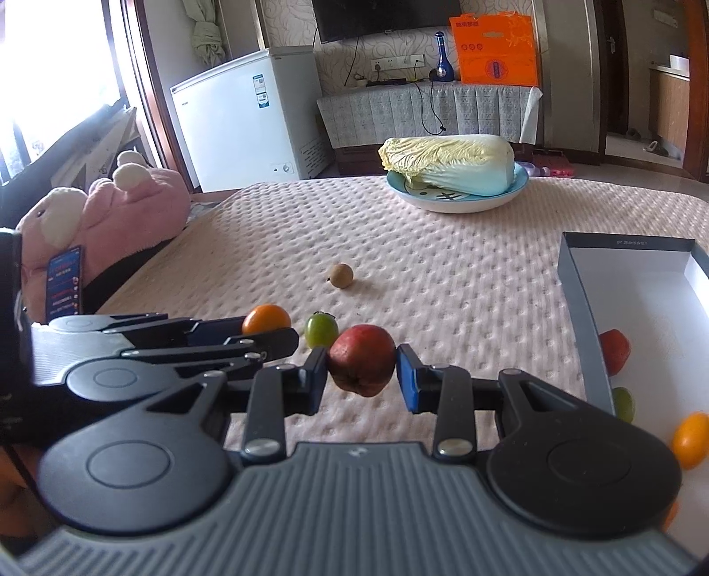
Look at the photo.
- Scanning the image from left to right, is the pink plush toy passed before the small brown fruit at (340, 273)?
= yes
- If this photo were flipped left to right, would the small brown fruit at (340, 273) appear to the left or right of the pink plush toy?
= left
